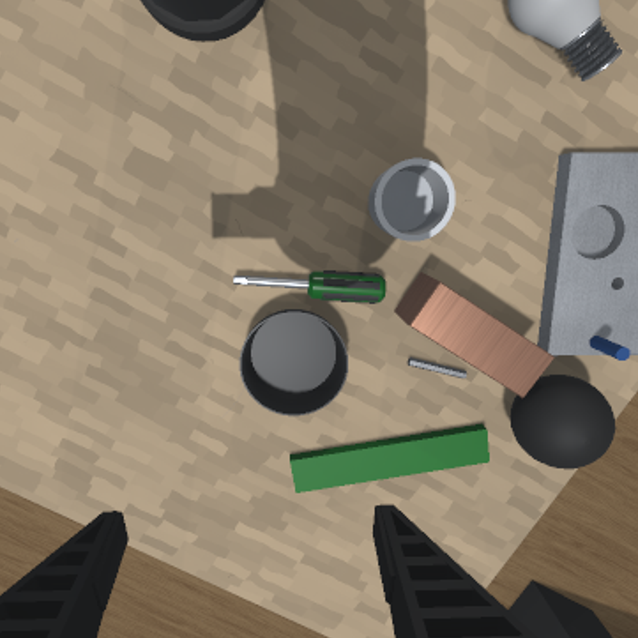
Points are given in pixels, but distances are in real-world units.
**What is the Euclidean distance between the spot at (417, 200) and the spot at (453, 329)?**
9.4 centimeters

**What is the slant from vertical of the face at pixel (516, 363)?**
90 degrees

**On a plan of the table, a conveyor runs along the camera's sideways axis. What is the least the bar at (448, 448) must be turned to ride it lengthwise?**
9 degrees

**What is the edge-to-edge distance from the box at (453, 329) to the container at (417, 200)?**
2.7 centimeters

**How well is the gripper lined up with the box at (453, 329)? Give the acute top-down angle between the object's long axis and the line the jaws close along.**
33 degrees

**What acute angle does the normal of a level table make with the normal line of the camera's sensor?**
13 degrees

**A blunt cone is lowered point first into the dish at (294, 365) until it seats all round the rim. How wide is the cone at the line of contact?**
7.4 centimeters

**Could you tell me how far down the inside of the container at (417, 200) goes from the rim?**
3.1 centimeters

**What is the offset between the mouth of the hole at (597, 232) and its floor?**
1.1 centimeters

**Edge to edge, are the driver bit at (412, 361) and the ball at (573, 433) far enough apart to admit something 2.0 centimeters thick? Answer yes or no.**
Yes

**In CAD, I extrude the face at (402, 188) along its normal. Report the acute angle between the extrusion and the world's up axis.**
0 degrees

